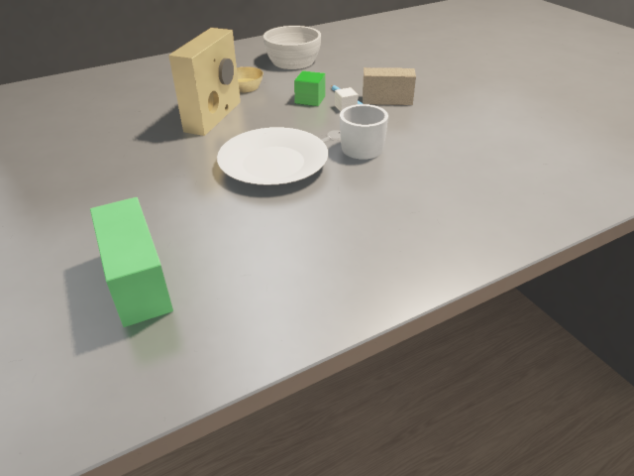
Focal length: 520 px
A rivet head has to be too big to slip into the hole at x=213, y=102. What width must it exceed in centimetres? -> 3.5 centimeters.
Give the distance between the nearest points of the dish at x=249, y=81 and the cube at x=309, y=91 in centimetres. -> 7.5 centimeters.
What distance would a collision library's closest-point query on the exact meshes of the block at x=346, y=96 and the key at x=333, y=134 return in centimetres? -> 6.6 centimeters.
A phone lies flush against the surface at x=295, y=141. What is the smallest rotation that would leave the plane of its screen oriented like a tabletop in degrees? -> 24°.
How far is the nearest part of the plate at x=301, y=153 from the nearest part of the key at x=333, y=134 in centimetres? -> 1.4 centimeters.
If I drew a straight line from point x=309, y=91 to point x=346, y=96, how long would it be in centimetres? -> 6.6 centimeters.
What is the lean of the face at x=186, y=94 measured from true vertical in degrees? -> 0°.
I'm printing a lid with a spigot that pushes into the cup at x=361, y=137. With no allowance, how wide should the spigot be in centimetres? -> 6.0 centimeters.
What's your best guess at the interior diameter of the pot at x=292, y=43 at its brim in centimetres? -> 10.2 centimeters.
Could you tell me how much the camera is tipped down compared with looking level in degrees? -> 40°.
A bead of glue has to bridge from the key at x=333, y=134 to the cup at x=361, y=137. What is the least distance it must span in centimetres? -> 1.1 centimeters.
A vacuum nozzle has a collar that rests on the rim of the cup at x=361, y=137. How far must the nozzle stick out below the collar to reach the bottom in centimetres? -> 5.1 centimeters.
